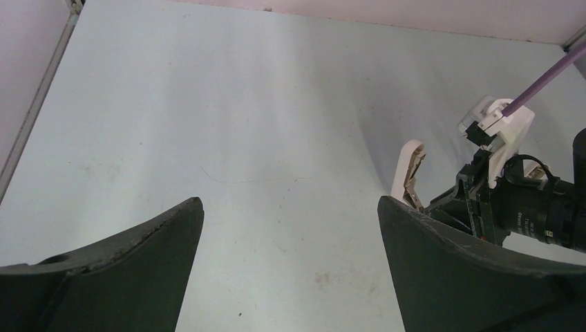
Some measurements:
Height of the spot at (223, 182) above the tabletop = 0.000m
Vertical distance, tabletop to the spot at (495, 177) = 0.176m
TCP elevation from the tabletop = 0.254m
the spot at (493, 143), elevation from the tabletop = 0.198m
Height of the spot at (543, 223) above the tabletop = 0.180m
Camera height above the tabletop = 0.391m
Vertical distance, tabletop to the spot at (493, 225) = 0.145m
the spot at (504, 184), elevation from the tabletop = 0.168m
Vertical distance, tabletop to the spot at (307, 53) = 0.000m
